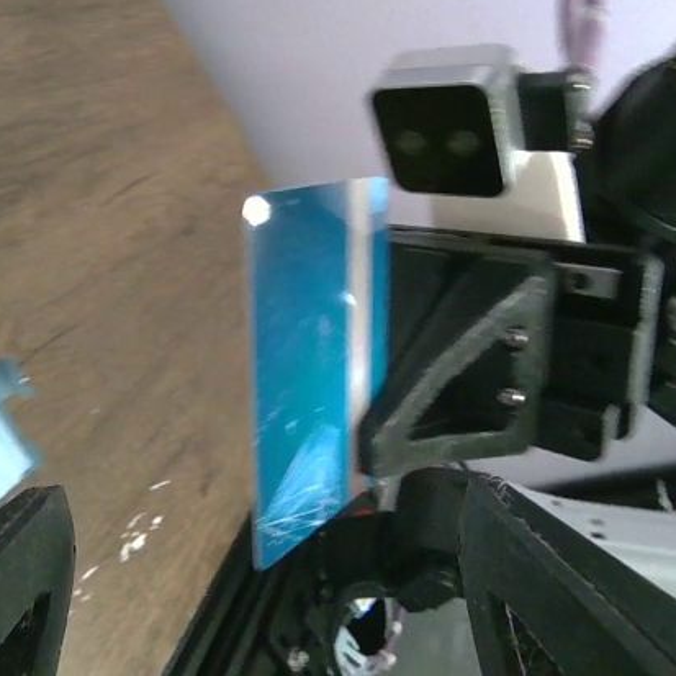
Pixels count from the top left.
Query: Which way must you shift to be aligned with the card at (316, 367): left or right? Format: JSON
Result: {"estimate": "right"}
